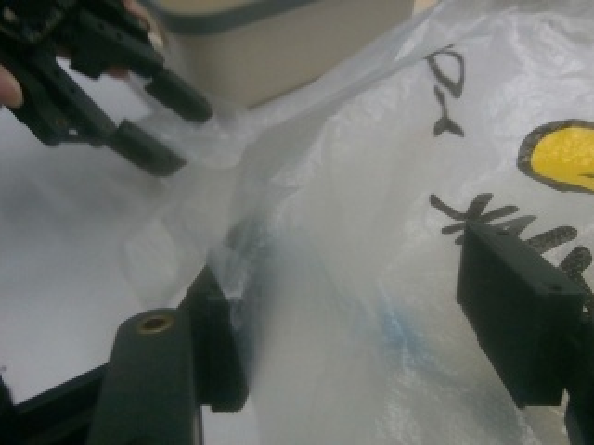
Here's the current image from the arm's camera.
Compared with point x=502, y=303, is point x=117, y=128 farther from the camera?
Yep.

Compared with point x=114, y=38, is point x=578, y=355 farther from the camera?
Nope.

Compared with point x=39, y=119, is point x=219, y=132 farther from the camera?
Yep.

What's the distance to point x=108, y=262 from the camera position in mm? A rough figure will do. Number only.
258

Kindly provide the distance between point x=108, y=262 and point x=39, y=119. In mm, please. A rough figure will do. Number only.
89

